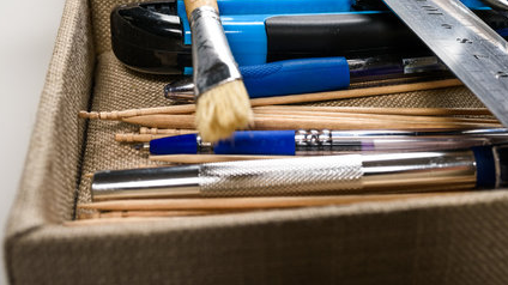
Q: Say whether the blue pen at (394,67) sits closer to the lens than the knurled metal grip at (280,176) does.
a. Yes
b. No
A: b
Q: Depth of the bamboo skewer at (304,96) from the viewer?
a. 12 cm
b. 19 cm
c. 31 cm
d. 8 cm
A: c
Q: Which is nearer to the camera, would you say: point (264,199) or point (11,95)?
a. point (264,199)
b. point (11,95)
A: a
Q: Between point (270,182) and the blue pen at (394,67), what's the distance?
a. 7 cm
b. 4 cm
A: a
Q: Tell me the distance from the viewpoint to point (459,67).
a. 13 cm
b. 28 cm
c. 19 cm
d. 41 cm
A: b
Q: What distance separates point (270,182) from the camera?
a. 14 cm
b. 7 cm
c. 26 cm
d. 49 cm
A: c
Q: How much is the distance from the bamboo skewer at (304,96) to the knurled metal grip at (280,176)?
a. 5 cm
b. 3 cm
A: a
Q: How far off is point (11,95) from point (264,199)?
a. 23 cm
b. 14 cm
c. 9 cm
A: b
